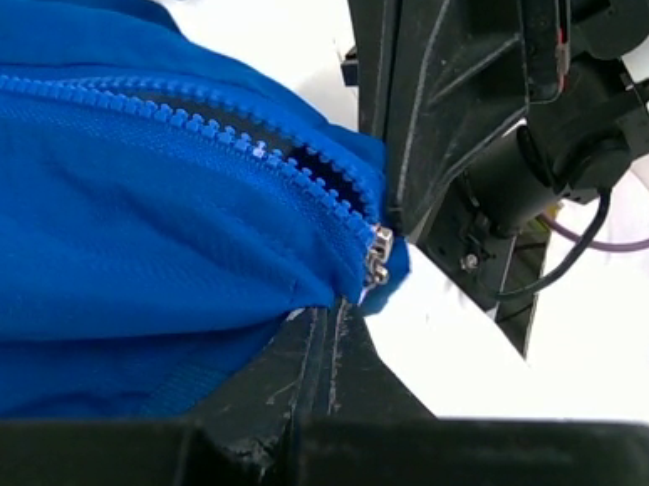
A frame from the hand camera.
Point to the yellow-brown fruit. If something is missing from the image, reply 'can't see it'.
can't see it
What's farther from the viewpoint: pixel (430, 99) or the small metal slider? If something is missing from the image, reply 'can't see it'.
Pixel (430, 99) lies farther out.
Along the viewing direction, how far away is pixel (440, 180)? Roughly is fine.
I'd say 0.19 m.
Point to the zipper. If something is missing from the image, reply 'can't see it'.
(205, 118)
